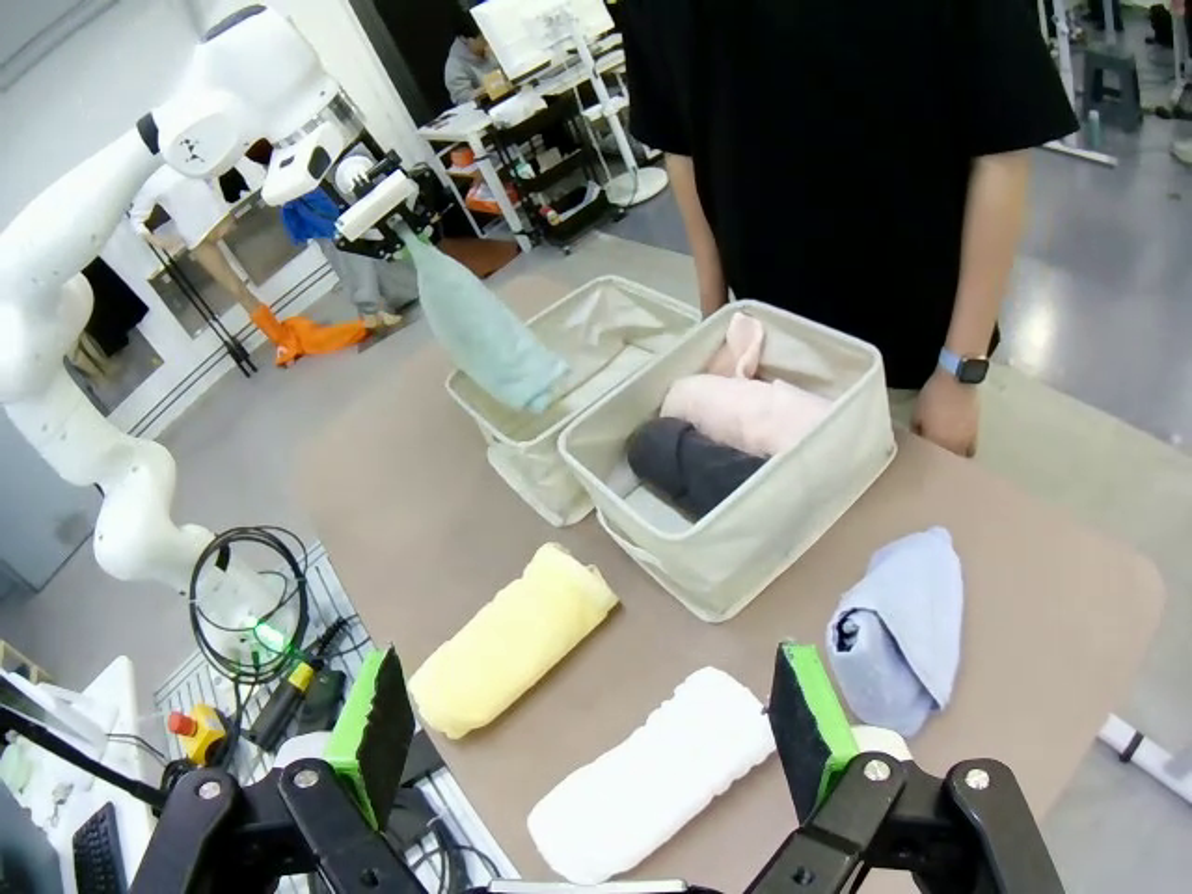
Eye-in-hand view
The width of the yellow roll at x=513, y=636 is 91mm.
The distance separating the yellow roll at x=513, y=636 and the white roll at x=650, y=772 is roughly 199mm.
